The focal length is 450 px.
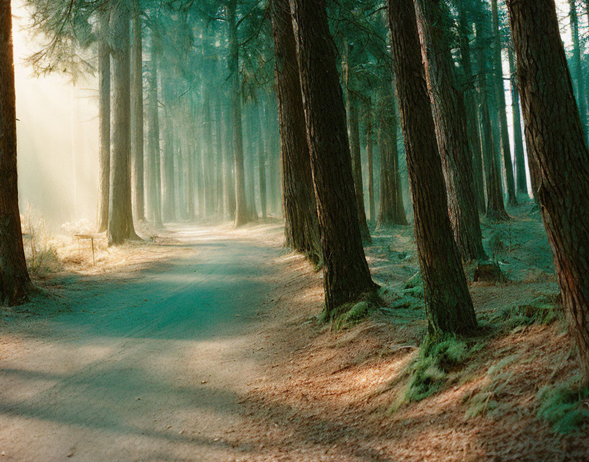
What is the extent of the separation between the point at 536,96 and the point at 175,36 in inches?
1134

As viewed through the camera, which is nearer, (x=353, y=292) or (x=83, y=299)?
(x=353, y=292)

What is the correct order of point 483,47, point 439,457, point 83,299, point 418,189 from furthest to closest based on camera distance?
point 483,47, point 83,299, point 418,189, point 439,457

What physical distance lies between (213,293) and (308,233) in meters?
2.87

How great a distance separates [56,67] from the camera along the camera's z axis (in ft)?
37.9

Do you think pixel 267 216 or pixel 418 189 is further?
pixel 267 216

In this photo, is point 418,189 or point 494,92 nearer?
point 418,189

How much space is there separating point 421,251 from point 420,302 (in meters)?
1.94

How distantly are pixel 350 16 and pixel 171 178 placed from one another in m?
31.2

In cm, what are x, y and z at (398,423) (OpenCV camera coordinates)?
(79, 146, 340)

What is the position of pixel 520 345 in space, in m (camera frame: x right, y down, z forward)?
(1.81, 0.91, 3.59)

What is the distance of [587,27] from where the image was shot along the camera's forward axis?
2168 cm

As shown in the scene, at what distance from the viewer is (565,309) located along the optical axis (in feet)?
9.73

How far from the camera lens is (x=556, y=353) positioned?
3.11m

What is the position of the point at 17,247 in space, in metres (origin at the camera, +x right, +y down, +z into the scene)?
(-4.91, 0.30, 8.02)

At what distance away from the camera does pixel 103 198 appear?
17304 millimetres

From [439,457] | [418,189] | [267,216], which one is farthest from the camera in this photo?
[267,216]

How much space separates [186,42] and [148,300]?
2186 cm

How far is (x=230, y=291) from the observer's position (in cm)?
939

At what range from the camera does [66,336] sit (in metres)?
6.50

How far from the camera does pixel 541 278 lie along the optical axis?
23.6 ft

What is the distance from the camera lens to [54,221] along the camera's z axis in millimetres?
29817

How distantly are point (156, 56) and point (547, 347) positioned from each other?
33.9m
